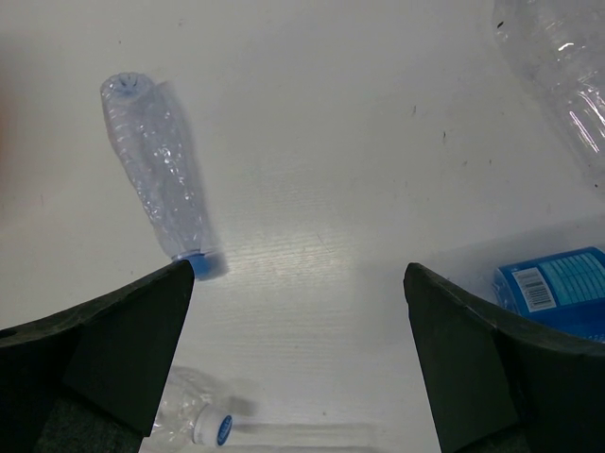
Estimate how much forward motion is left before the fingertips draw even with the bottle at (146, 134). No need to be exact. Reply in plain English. Counting only the direction the gripper points, the bottle at (146, 134) is ahead of the jaw tips by 25 cm.
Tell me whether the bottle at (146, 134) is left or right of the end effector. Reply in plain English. Relative to the gripper, the bottle at (146, 134) is on the left.
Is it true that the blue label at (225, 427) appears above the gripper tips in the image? No.
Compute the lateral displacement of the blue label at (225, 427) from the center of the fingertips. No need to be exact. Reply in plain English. The left/right displacement of the blue label at (225, 427) relative to the tool tip is 7 cm left.
